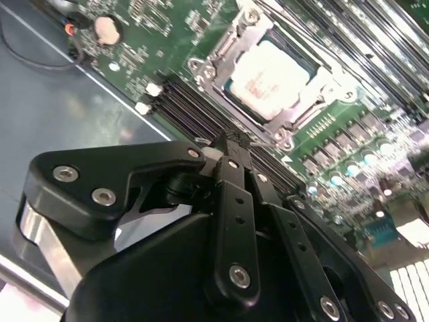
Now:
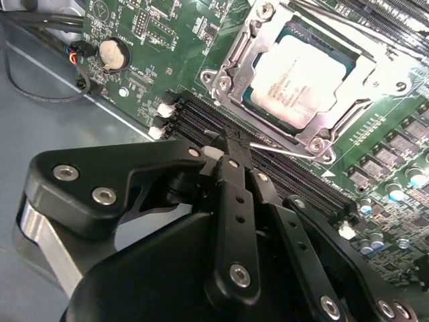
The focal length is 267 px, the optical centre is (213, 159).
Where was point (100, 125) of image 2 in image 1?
[89, 95]
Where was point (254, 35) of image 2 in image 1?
[239, 35]
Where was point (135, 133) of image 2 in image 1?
[122, 107]
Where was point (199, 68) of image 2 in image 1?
[187, 55]
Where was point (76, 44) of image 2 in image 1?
[72, 16]
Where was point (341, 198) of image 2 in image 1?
[294, 180]
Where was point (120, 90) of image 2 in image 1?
[111, 64]
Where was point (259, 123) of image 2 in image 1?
[234, 110]
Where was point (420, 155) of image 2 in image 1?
[357, 150]
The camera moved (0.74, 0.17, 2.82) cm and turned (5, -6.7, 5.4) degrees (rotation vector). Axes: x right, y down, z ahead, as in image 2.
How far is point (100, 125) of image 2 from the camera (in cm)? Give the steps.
In image 1: (89, 95)
Lens distortion: small
Corrected for the turn = (89, 95) rotated by (-5, 6.7, -5.4) degrees = (123, 131)
Parallax in x = 123 - 100 = 23 px
Pixels from centre = 123 - 213 = -90 px
Depth = (focal length * move right - pixels from centre * move ahead) / parallax = (267 * 0.74 - (-90) * 2.82) / 23 = (197.58 - (-253.8)) / 23 = 451.38 / 23 = 19.6 cm
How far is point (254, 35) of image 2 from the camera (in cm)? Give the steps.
In image 1: (239, 35)
Lens distortion: small
Corrected for the turn = (239, 35) rotated by (-5, 6.7, -5.4) degrees = (259, 57)
Parallax in y = 57 - 35 = 22 px
Pixels from centre = 57 - 159 = -102 px
Depth = (focal length * move down - pixels from centre * move ahead) / parallax = (267 * 0.17 - (-102) * 2.82) / 22 = (45.39 - (-287.64)) / 22 = 333.03 / 22 = 15.1 cm
